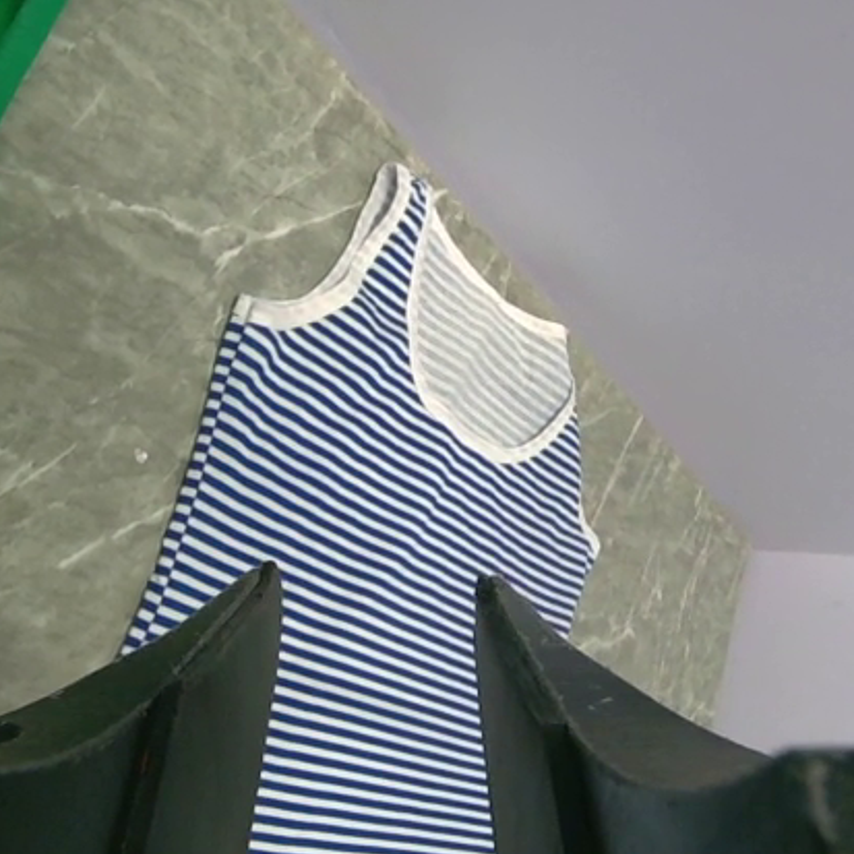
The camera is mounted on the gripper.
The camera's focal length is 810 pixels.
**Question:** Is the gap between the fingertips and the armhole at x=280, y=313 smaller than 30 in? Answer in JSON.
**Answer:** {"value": true}

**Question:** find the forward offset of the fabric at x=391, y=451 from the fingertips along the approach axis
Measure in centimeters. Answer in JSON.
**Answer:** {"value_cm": 27.8}

